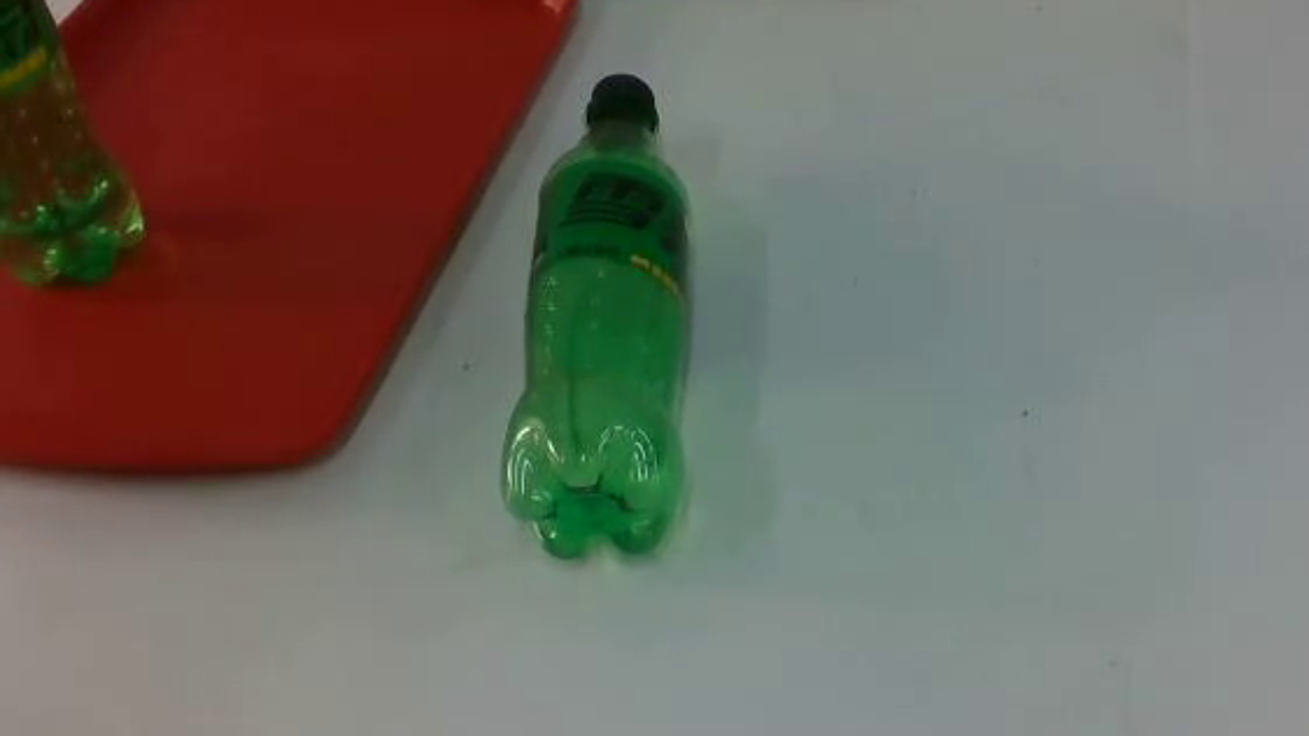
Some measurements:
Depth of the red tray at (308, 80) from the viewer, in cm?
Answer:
about 70.0cm
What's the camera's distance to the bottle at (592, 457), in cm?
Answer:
about 46.1cm
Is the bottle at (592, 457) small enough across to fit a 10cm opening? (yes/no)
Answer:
yes
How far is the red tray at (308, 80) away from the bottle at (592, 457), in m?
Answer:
about 0.348m
